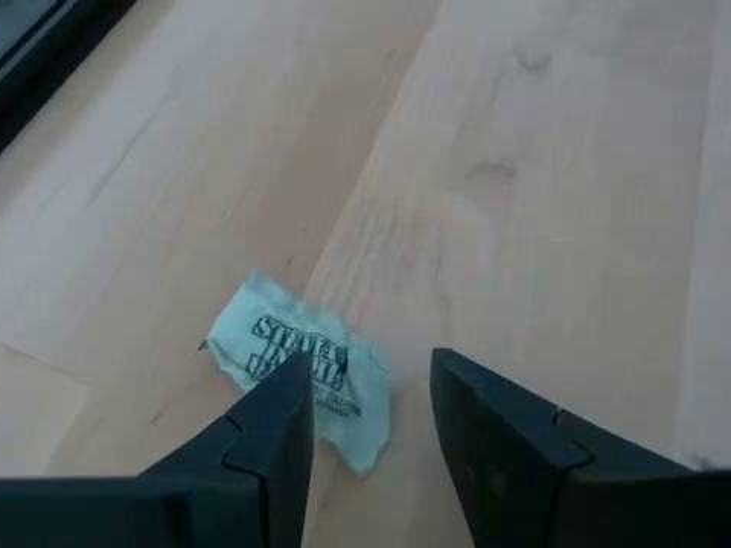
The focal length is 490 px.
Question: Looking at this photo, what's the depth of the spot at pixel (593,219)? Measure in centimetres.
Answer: Somewhere near 13.6 cm.

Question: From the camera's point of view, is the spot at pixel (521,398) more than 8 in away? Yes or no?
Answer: No

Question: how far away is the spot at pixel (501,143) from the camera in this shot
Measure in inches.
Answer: Somewhere near 6.1 in.

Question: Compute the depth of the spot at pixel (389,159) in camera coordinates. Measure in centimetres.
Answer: The spot at pixel (389,159) sits about 15.8 cm away.

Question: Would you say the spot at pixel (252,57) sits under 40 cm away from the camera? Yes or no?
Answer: Yes

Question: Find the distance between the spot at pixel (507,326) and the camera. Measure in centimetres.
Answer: 12.4 cm.

